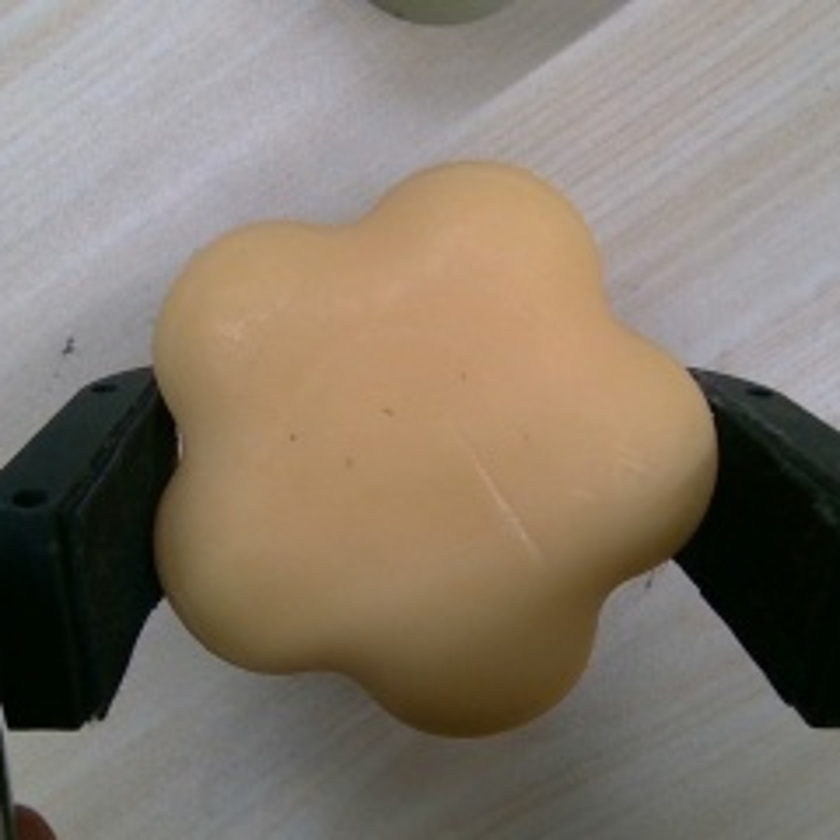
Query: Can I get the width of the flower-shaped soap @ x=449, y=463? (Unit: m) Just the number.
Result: 0.057
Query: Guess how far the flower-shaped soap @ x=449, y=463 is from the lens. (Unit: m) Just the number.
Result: 0.078
